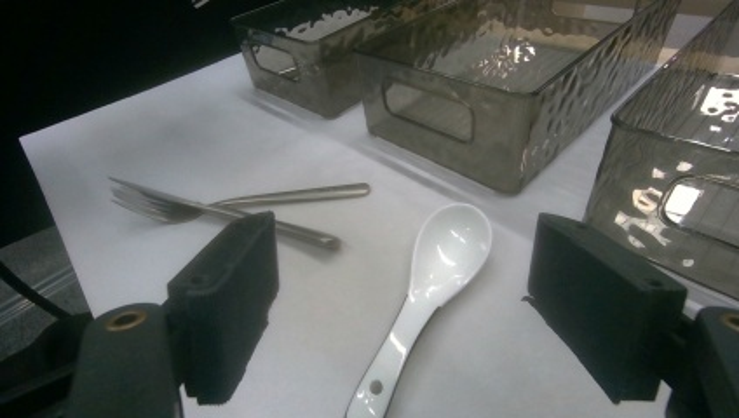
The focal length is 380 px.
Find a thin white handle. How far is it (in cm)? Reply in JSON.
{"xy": [373, 396], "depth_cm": 16.7}
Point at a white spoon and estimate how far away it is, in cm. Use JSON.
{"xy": [455, 235], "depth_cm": 23.8}
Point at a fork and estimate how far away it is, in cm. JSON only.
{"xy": [164, 208], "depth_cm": 29.6}
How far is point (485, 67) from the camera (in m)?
0.409
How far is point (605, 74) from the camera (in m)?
0.277
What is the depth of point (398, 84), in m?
0.277
